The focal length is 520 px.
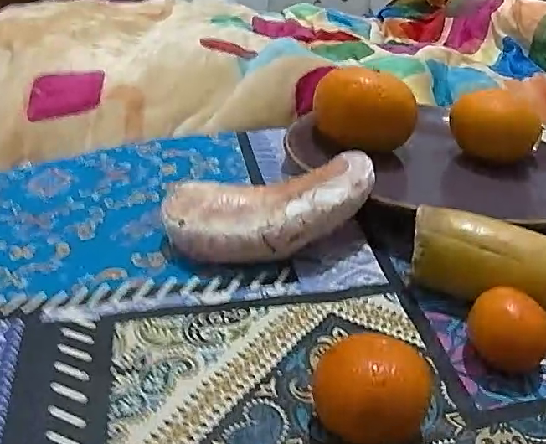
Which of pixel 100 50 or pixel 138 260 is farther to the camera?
pixel 100 50

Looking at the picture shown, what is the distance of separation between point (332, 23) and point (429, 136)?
2.627 ft

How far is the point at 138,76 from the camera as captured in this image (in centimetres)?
57.8

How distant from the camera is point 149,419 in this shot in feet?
0.512

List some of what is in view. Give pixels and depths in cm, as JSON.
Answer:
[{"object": "dark round plate", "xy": [488, 190], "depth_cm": 29.7}]

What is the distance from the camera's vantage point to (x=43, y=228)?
26.9cm

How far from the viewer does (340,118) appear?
31.1 cm

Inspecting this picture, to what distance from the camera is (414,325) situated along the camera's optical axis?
198 millimetres

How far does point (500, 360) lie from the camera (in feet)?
0.544

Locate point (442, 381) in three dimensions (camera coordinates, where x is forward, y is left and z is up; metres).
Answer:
(0.172, -0.062, -0.055)

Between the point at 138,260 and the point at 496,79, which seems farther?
the point at 496,79

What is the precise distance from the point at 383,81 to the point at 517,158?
10.1 centimetres

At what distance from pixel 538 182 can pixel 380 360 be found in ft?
0.751

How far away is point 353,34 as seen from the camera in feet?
3.439

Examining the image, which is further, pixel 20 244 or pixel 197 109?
pixel 197 109

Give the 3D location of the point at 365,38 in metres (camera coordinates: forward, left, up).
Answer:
(1.056, -0.194, 0.405)

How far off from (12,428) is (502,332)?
175 millimetres

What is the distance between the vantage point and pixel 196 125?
53.8cm
